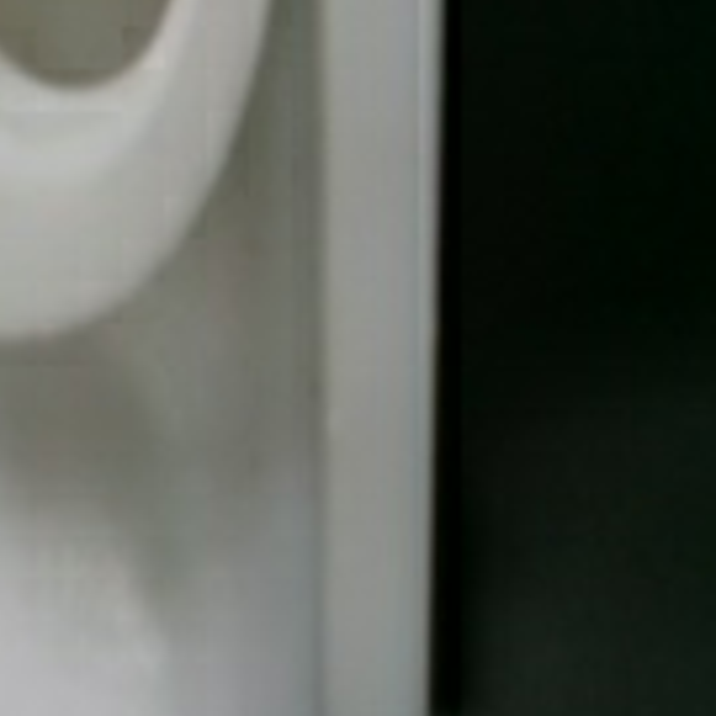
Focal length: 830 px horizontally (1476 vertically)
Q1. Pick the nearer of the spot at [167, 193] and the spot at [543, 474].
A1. spot at [167, 193]

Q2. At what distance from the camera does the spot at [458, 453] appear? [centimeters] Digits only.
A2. 8.9

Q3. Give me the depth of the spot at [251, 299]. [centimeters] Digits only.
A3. 7.0

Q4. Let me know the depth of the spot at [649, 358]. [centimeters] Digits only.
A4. 8.9

